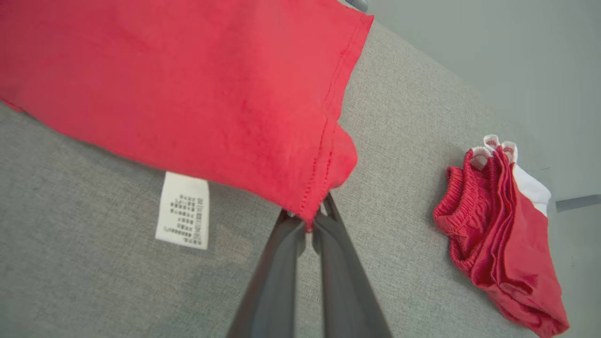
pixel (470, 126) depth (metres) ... 0.30
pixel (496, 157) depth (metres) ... 0.22
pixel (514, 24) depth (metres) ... 0.47
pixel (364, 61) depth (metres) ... 0.27
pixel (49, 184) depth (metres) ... 0.14
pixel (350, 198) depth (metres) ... 0.20
